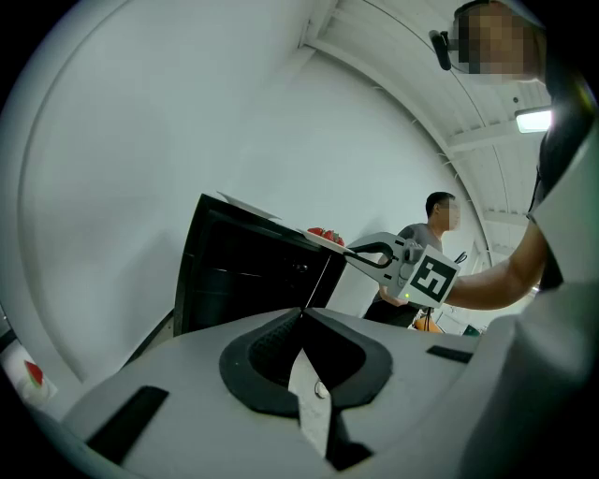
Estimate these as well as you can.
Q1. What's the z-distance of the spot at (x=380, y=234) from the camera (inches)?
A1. 9.7 in

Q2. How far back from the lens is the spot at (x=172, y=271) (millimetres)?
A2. 745 mm

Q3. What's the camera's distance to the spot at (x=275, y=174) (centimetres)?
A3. 94.5 cm

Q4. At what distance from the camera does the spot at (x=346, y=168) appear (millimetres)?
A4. 1046 mm

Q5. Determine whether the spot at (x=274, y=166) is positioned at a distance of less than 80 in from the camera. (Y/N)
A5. Y

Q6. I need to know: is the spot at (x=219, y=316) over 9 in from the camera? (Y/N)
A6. Y

